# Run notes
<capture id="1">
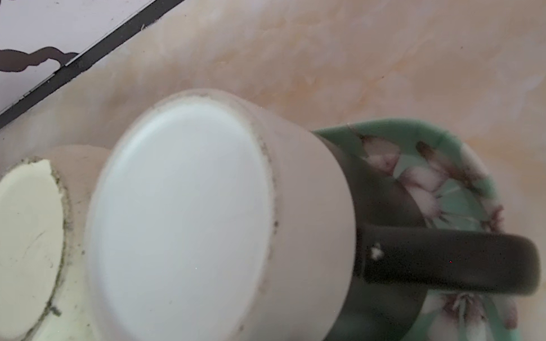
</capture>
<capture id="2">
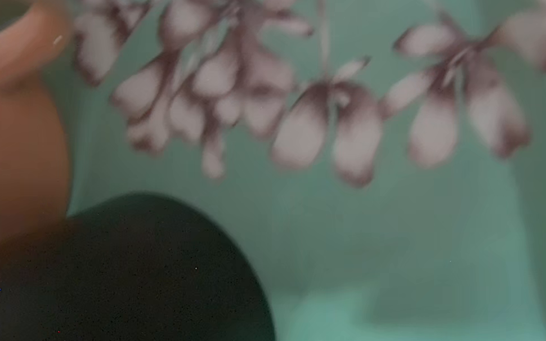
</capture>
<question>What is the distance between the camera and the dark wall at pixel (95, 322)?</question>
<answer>about 0.076 m</answer>
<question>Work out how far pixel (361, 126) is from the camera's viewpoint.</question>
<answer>about 0.105 m</answer>
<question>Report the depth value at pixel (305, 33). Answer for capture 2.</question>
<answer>about 0.108 m</answer>
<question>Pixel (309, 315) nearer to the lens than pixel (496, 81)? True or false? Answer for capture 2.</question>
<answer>false</answer>
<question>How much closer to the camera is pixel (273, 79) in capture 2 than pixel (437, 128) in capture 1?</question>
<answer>0.049 m</answer>
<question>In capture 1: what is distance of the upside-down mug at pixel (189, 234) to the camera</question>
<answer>about 0.096 m</answer>
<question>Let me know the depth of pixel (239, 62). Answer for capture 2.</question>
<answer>about 0.117 m</answer>
